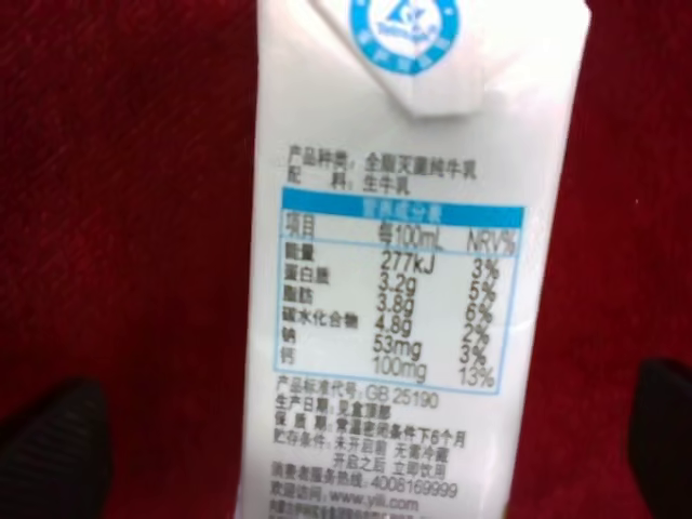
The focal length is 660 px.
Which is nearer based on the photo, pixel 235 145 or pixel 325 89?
pixel 325 89

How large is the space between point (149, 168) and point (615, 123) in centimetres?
10.3

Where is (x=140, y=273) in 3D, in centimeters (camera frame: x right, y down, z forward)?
(-4.9, 0.3, 15.4)

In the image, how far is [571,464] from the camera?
16.7 cm

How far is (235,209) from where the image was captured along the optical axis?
15.0 cm

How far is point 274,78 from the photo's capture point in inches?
3.30

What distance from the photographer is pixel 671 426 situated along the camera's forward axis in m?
0.106

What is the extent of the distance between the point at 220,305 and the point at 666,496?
0.325 feet

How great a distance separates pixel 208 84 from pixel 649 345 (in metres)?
0.118

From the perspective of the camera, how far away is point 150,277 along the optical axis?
0.506 feet

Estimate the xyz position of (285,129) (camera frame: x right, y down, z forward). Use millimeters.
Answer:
(-8, -17, 85)

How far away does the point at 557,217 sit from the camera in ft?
0.493

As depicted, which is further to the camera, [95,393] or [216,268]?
[216,268]

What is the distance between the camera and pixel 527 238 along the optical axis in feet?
0.292

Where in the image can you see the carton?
(399, 281)

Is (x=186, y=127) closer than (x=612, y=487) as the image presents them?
Yes

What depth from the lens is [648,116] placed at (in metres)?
0.145

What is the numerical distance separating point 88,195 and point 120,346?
37mm
